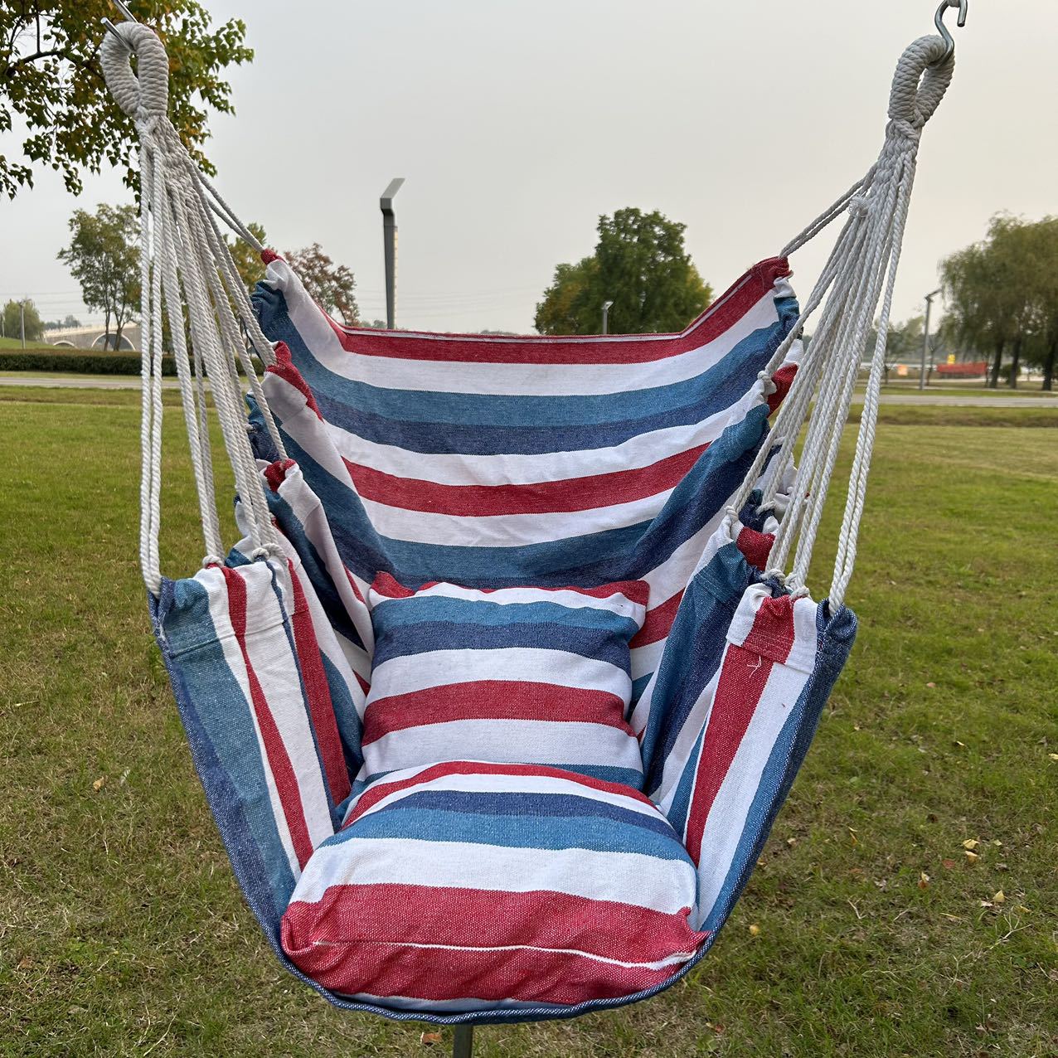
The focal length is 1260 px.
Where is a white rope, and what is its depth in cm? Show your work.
Location: (206, 302)
Opposite edges: (143, 26), (219, 560)
Apparent span = √((219 − 143)² + (560 − 26)²) = 539 px
Real span ≈ 55.1 cm
Depth = focal length × real span / apparent span = 1260 × 55.1 / 539 = 128.8 cm
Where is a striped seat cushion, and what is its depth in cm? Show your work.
Location: (494, 891)
Opposite edges: (291, 900), (694, 885)
Apparent span = √((694 − 291)² + (900 − 885)²) = 403 px
Real span ≈ 37.9 cm
Depth = focal length × real span / apparent span = 1260 × 37.9 / 403 = 118.5 cm
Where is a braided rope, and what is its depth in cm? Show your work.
Location: (846, 337)
Opposite edges: (787, 586), (919, 41)
Apparent span = √((919 − 787)² + (586 − 41)²) = 561 px
Real span ≈ 57.3 cm
Depth = focal length × real span / apparent span = 1260 × 57.3 / 561 = 128.7 cm
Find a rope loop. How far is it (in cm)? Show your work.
Location: (146, 75)
Opposite edges: (123, 22), (152, 126)
Apparent span = √((152 − 123)² + (126 − 22)²) = 108 px
Real span ≈ 10.9 cm
Depth = focal length × real span / apparent span = 1260 × 10.9 / 108 = 127.2 cm
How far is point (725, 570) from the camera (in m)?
1.396
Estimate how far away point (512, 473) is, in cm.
172.4
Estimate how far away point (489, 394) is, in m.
1.758
